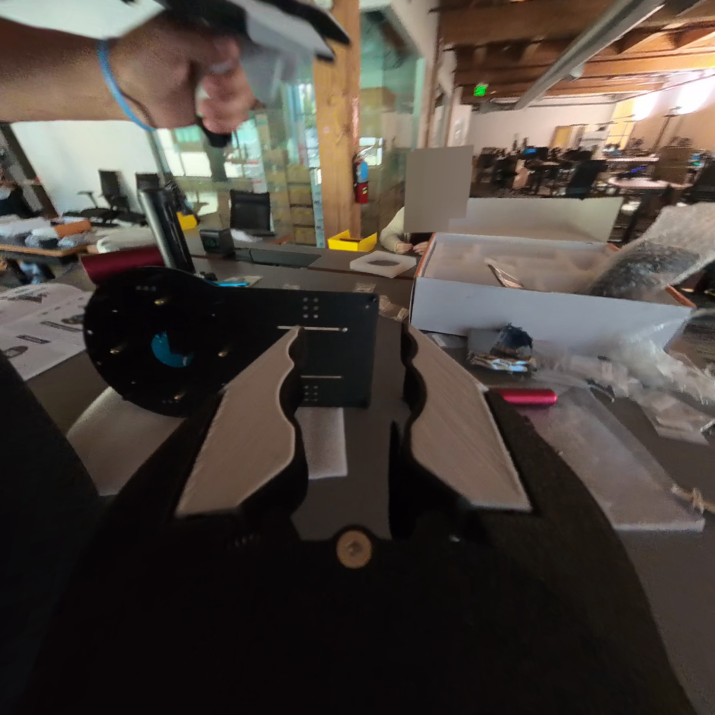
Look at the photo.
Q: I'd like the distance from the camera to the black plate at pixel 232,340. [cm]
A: Depth: 30.0 cm.
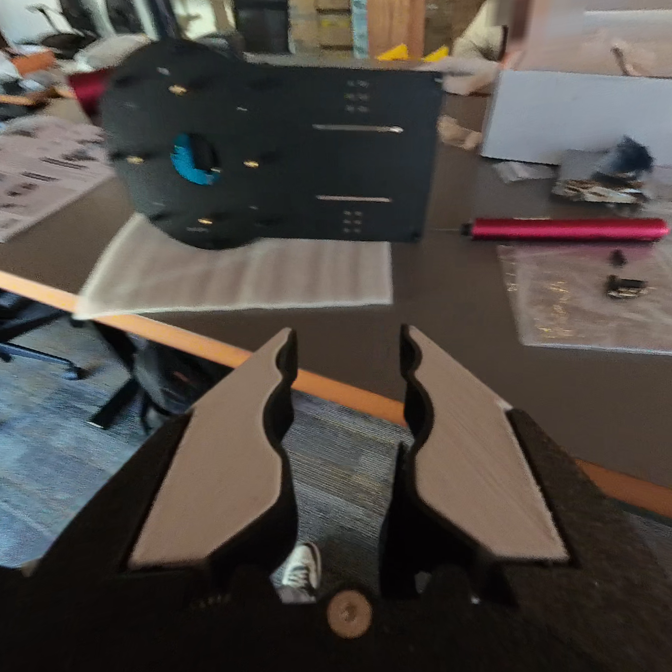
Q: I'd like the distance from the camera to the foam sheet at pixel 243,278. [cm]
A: Depth: 35.6 cm.
